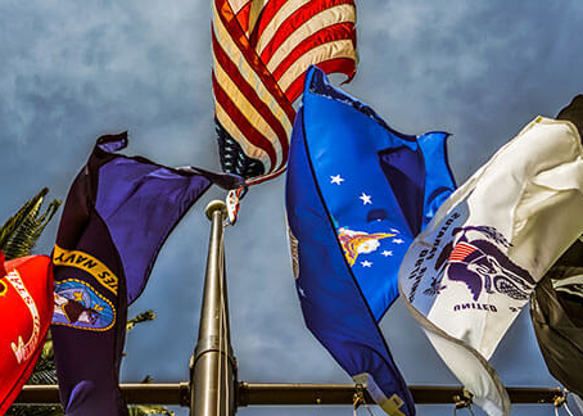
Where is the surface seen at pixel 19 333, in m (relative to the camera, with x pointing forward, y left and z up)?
(5.01, 1.87, -0.87)

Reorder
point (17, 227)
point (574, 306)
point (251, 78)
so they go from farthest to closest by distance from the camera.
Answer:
point (17, 227) → point (251, 78) → point (574, 306)

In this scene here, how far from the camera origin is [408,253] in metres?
4.67

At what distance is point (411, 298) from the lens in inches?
182

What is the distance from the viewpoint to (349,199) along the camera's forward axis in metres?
5.21

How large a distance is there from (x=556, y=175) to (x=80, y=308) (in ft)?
10.5

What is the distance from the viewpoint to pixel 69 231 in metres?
5.12

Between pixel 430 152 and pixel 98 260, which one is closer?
pixel 98 260

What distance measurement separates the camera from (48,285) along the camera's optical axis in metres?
5.16

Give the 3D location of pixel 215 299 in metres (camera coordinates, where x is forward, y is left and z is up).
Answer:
(5.77, 0.59, -0.71)

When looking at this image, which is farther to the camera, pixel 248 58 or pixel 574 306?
pixel 248 58

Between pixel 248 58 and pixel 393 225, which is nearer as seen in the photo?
pixel 393 225

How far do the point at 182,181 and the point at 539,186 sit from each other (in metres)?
2.60

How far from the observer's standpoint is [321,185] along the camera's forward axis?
17.4 ft

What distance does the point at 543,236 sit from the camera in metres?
4.86

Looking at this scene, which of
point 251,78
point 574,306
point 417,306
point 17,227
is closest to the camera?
point 417,306

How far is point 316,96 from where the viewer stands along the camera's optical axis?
230 inches

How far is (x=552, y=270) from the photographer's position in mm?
5701

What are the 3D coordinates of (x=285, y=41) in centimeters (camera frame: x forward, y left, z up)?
(858, 7, 192)

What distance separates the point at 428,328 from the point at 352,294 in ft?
1.59

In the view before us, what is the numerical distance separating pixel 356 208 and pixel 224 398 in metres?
1.56

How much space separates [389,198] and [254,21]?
4.01 m

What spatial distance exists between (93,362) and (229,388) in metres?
0.93
